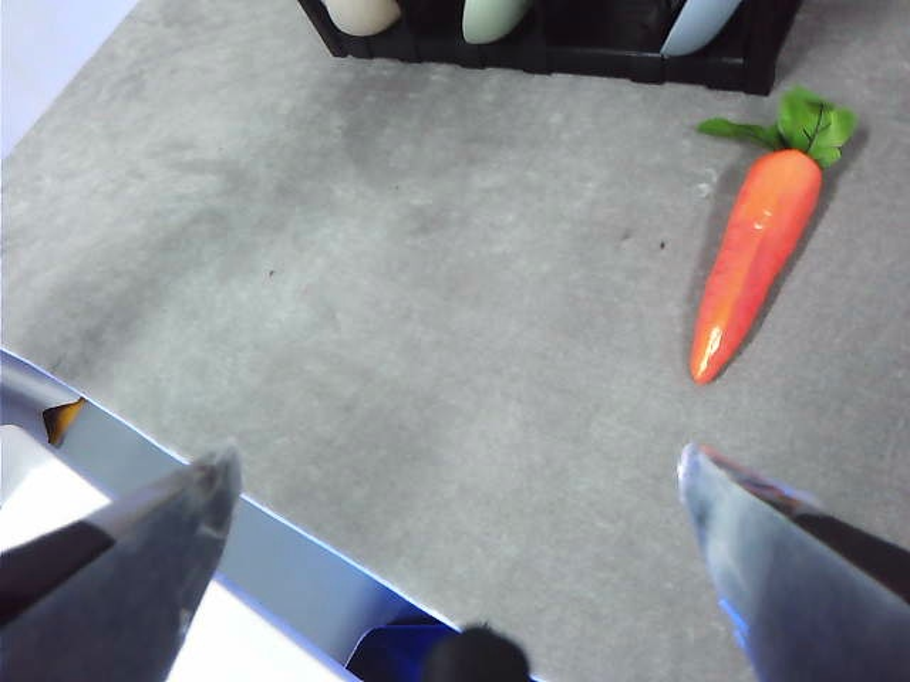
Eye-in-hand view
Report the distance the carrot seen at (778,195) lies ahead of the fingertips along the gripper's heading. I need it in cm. About 23.7 centimeters.
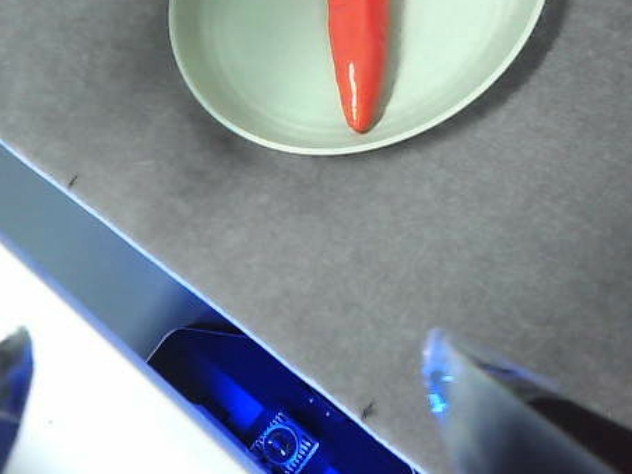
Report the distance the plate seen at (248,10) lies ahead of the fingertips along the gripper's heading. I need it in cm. About 28.1 centimeters.
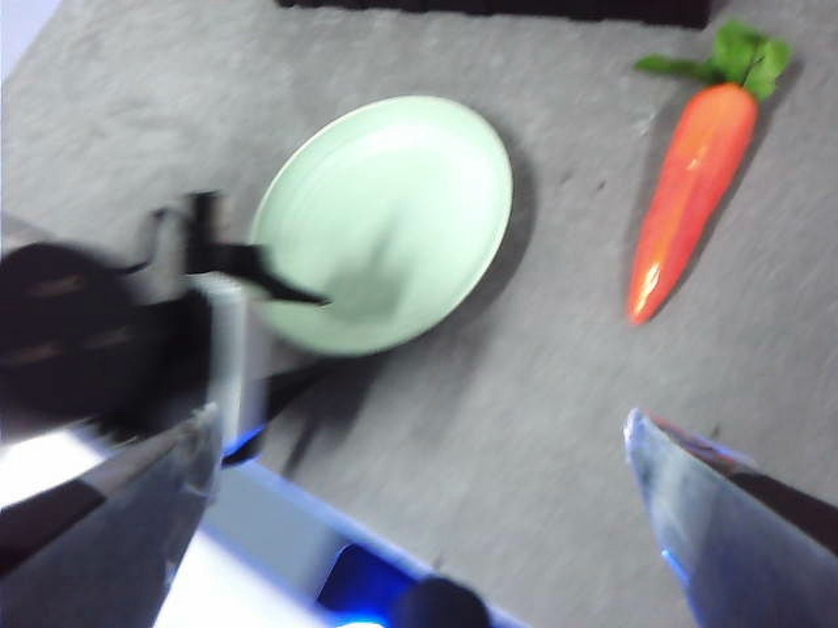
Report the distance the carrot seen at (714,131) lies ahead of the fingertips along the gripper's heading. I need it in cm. About 22.4 centimeters.
